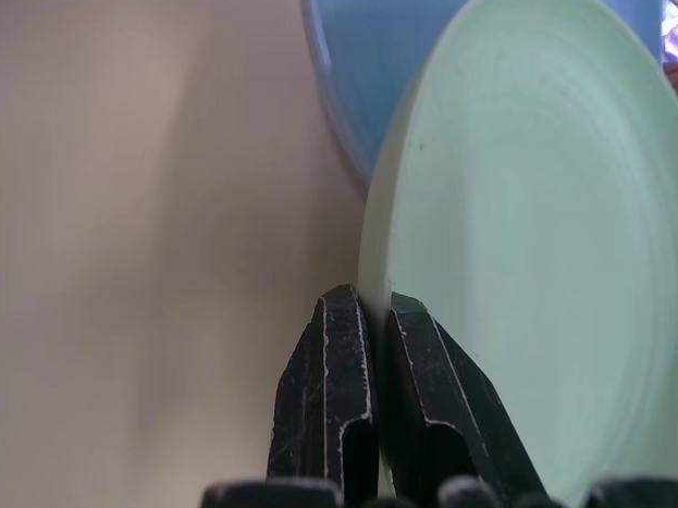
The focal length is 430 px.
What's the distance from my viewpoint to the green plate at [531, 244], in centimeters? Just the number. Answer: 14.7
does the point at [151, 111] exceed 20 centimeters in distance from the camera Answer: no
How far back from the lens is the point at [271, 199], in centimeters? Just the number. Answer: 14.3
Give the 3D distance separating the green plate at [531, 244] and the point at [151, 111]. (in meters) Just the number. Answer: 0.131
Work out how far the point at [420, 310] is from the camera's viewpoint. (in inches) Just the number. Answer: 3.1
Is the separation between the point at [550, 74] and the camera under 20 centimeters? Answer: yes
